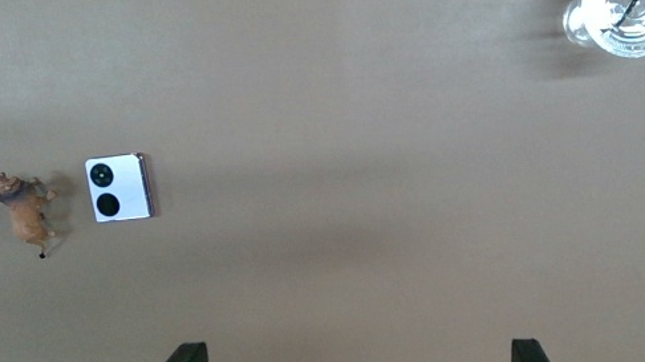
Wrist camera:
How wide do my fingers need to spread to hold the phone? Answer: Around 79 mm
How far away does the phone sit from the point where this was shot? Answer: Around 664 mm
